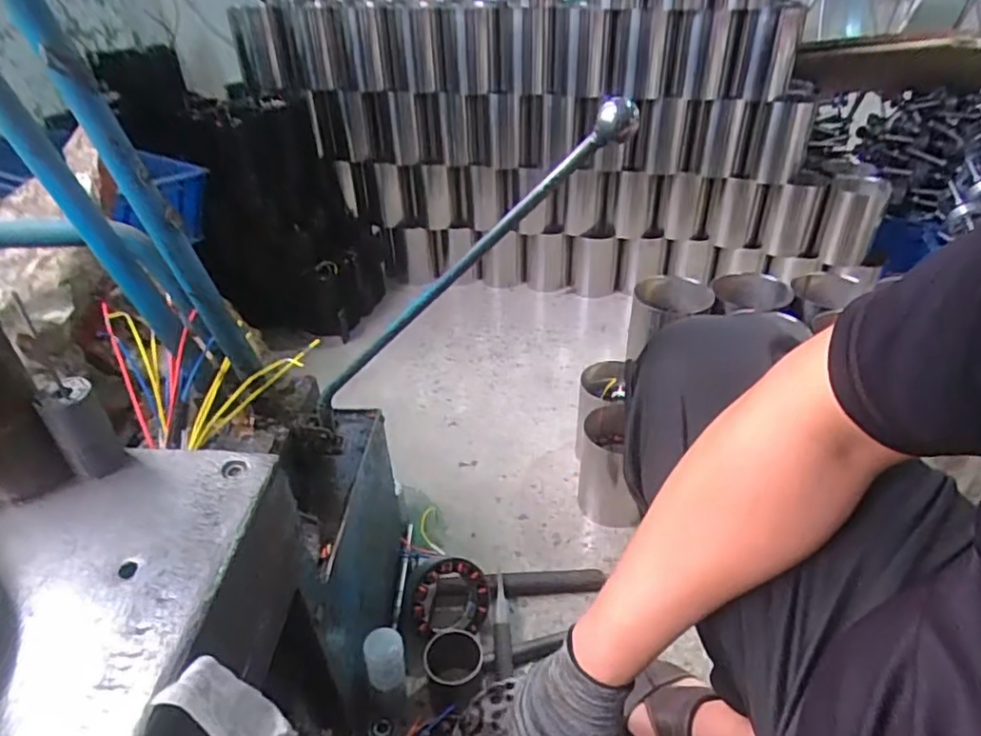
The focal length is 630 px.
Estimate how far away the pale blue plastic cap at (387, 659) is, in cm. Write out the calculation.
Edges: (379, 627), (389, 692)
Actual span: about 7.7 cm
Span in the image = sqrt((389 - 379)^2 + (692 - 627)^2) = 66 px
Distance from the camera = focal length * actual span / span in the image = 630 * 7.7 / 66 = 73.5 cm
